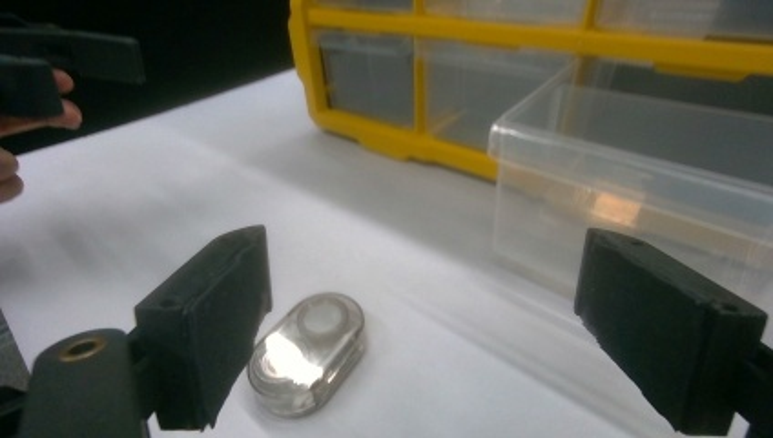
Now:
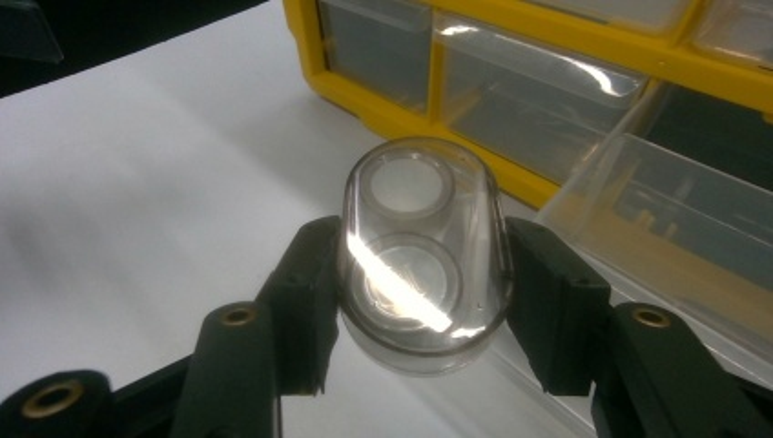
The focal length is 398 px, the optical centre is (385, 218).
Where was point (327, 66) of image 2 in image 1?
[329, 105]
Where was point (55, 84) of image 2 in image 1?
[94, 137]
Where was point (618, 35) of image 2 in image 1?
[548, 30]
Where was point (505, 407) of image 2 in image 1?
[502, 322]
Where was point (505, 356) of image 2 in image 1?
[498, 288]
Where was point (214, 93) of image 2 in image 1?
[232, 135]
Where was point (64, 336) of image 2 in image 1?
[107, 301]
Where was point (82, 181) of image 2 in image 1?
[120, 197]
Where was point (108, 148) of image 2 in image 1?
[141, 175]
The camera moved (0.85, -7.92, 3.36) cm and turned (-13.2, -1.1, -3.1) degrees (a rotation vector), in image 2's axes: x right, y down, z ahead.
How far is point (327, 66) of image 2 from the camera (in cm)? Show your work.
In image 1: (329, 105)
Lens distortion: small
With the camera's turn undone = (329, 105) rotated by (13.2, 1.1, 3.1) degrees = (341, -6)
Shift in y = -6 − 66 = -72 px
Pixels from centre = -6 − 218 = -224 px
Depth = (focal length × move down − pixels from centre × move ahead) ÷ shift = (398 × (-7.92) − (-224) × 3.36) ÷ (-72) = (-3152.16 − (-752.64)) ÷ (-72) = -2399.52 ÷ (-72) = 33.3 cm
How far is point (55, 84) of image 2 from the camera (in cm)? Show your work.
In image 1: (94, 137)
Lens distortion: small
With the camera's turn undone = (94, 137) rotated by (13.2, 1.1, 3.1) degrees = (90, 20)
Shift in y = 20 − 84 = -64 px
Pixels from centre = 20 − 218 = -198 px
Depth = (focal length × move down − pixels from centre × move ahead) ÷ shift = (398 × (-7.92) − (-198) × 3.36) ÷ (-64) = (-3152.16 − (-665.28)) ÷ (-64) = -2486.88 ÷ (-64) = 38.9 cm
